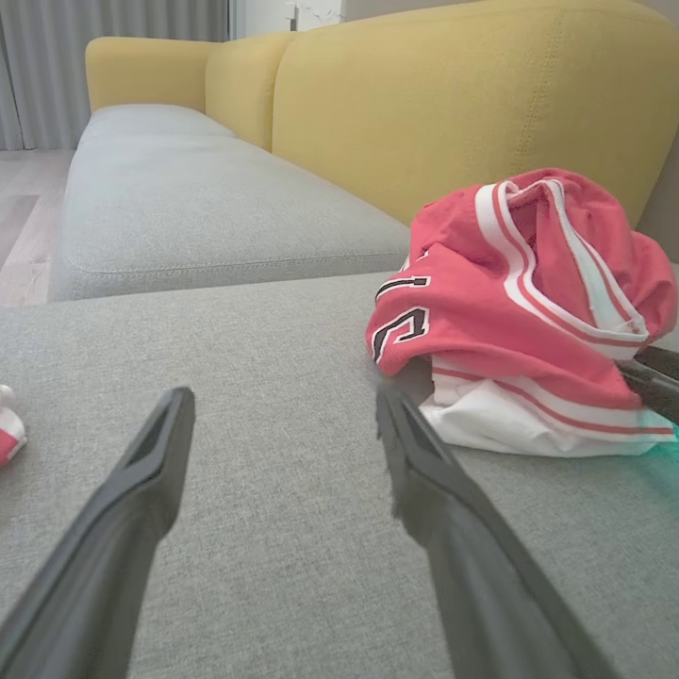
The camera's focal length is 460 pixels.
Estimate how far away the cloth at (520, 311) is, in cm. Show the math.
True span ≈ 16.7 cm
Edge pixels: (375, 308), (675, 315)
Apparent span = sqrt((675 - 375)^2 + (315 - 308)^2) = 300 px
Distance = focal length * true span / apparent span = 460 * 16.7 / 300 = 25.6 cm
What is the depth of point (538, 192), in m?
0.263
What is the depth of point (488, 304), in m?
0.235
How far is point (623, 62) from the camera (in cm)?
56.9
